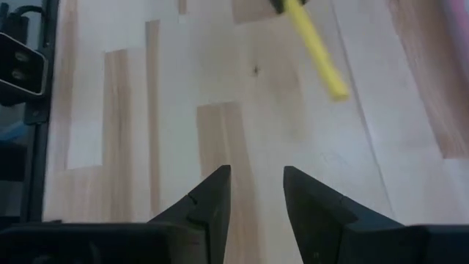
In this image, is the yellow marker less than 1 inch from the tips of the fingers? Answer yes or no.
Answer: No
